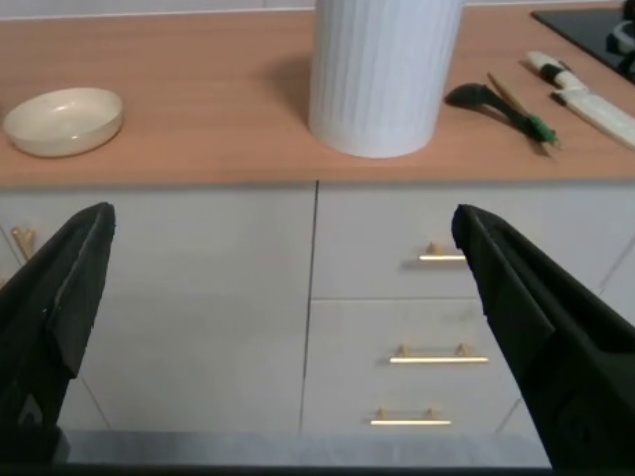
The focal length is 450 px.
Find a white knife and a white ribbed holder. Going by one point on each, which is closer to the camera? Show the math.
White knife: at (597, 111), depth ≈ 52.6 cm
White ribbed holder: at (388, 20), depth ≈ 38.9 cm
Comparison: 38.9 < 52.6
Closer: white ribbed holder
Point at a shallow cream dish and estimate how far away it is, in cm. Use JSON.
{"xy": [66, 122], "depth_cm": 55.7}
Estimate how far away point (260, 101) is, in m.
0.586
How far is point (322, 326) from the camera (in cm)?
66.6
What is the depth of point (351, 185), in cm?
49.1
